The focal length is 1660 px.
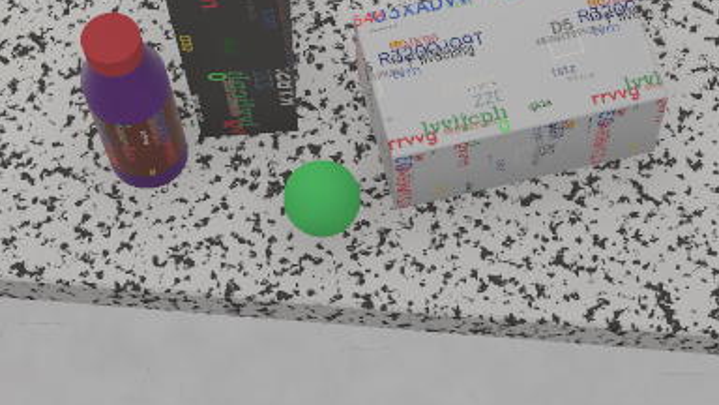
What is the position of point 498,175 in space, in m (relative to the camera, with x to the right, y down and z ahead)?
(0.079, -0.015, 0.934)

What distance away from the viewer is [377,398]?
1718mm

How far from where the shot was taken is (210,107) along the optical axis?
3.078 ft

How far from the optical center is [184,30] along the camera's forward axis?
0.867 m

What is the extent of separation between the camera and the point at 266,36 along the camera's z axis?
34.50 inches

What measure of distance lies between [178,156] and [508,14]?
20.1 centimetres

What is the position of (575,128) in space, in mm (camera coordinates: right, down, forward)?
(118, -41, 905)

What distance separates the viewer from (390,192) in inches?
37.28

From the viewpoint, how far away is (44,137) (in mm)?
973

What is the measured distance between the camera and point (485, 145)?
0.898 meters

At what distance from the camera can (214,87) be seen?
0.919 meters

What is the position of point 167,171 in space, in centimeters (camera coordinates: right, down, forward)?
(-10.7, -1.7, 94.6)

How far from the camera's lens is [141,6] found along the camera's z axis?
1.010 m

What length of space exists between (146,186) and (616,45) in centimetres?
27.6
